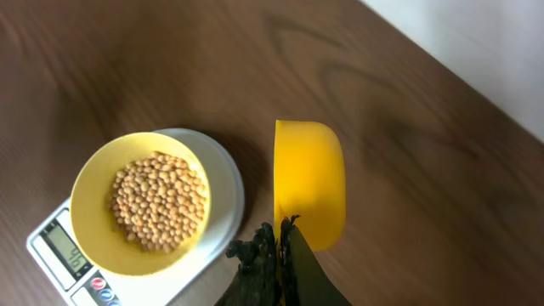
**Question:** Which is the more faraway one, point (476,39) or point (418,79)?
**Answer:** point (418,79)

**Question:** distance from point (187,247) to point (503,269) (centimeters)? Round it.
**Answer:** 33 centimeters

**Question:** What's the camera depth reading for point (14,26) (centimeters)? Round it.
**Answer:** 36 centimeters

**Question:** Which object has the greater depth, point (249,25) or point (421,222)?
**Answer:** point (249,25)

